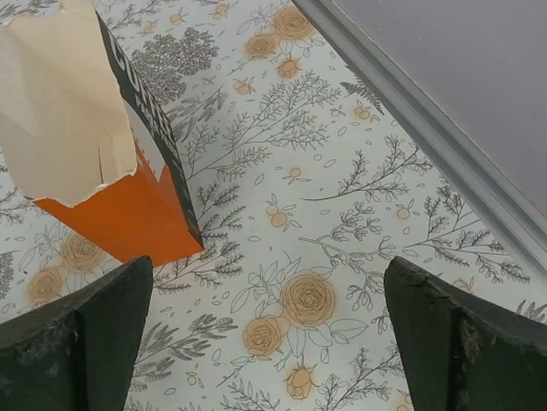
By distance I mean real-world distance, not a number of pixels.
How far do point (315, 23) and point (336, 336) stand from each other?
0.960 feet

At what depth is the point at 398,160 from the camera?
32.8cm

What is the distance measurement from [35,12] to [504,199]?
498 millimetres

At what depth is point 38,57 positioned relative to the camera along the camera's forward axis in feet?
0.82

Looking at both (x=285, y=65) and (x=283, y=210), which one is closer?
(x=283, y=210)

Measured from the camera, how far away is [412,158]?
32.8 centimetres

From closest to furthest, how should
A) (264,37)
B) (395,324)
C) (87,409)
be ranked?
(87,409) → (395,324) → (264,37)

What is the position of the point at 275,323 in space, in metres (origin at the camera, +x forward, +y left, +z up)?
(0.287, -0.001, -0.083)

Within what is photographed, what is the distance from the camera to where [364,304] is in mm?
286

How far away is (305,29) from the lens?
39.4cm

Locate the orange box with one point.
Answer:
[107, 166]

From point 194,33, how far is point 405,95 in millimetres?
212

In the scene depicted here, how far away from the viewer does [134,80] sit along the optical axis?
0.27 meters

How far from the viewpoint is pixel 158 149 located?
0.833 feet

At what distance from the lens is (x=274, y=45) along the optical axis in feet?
1.28

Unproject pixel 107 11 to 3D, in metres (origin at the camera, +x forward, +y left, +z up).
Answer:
(0.435, 0.175, 0.204)

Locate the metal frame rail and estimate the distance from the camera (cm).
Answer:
[442,145], 33.3 cm

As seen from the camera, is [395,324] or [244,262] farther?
[244,262]

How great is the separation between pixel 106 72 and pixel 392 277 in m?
0.18
